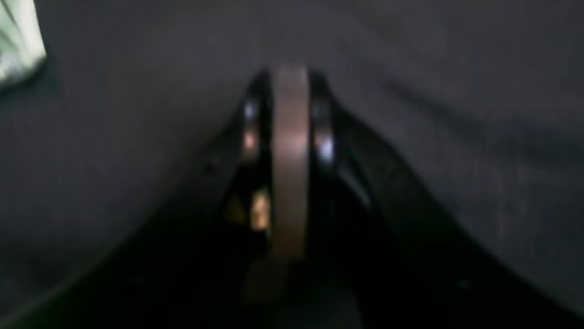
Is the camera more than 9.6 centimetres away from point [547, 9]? Yes
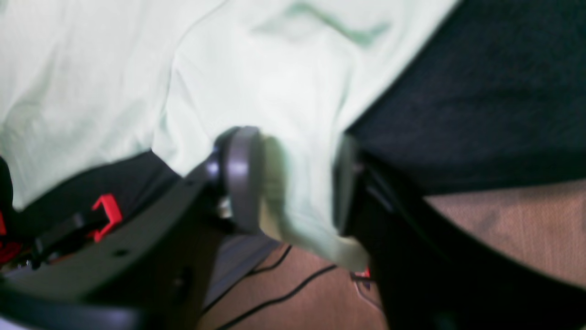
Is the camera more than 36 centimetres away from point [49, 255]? No
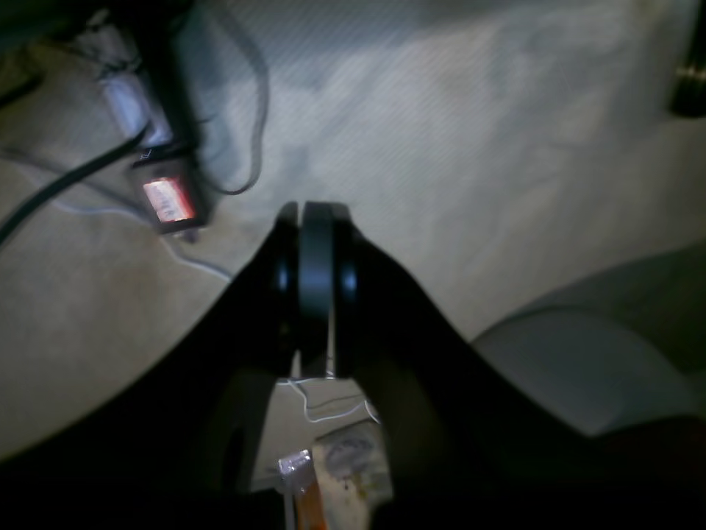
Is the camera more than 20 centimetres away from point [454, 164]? Yes
